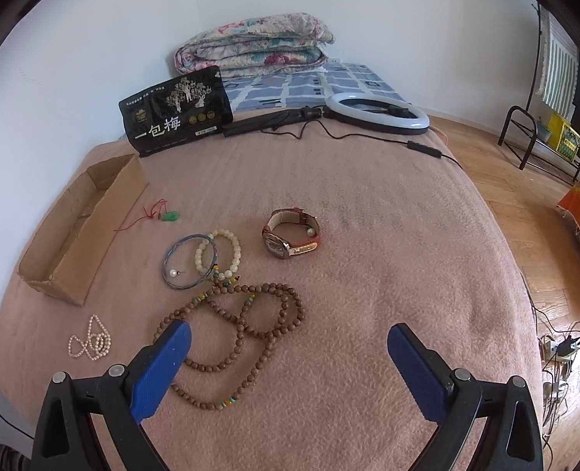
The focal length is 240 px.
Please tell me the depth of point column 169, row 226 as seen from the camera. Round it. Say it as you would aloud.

Twenty-nine centimetres

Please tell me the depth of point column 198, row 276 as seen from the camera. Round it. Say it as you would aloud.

Twenty-three centimetres

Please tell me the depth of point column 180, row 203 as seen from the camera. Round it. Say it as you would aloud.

Thirty-two centimetres

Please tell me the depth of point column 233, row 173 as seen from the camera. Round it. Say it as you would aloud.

Thirty-five centimetres

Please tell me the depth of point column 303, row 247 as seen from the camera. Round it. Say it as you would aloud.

Twenty-three centimetres

